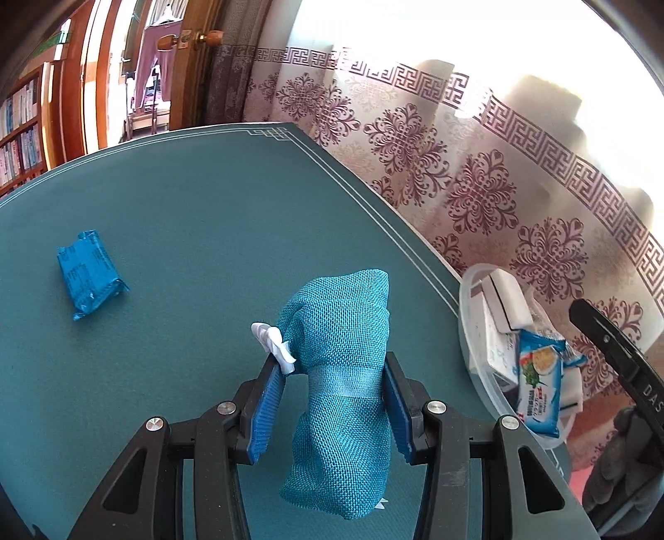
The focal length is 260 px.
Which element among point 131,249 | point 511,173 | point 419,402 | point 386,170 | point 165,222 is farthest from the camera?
point 386,170

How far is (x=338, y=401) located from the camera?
0.085 m

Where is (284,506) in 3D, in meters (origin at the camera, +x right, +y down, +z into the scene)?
(-0.028, 0.123, 0.107)

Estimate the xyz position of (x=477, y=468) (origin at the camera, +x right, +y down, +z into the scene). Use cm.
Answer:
(11.5, 14.1, 14.4)

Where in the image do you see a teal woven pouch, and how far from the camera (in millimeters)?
[345,357], 93 millimeters

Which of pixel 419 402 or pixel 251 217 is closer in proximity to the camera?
pixel 419 402

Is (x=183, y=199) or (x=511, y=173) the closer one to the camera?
(x=183, y=199)

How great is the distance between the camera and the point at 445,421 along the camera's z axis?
0.063m

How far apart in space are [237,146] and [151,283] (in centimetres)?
28.1

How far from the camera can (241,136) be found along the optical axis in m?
0.365

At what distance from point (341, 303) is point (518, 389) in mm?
205

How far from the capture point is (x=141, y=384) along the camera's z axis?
0.122 m

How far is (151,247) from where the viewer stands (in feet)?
0.609

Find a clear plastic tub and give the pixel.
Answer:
[465,297]

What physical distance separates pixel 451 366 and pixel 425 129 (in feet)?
1.228

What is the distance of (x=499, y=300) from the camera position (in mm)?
207

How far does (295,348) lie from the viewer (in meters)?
0.101

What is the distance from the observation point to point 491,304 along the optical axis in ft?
0.700

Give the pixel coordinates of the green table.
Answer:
(199, 233)

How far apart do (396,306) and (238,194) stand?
20.9 cm

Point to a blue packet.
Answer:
[89, 274]
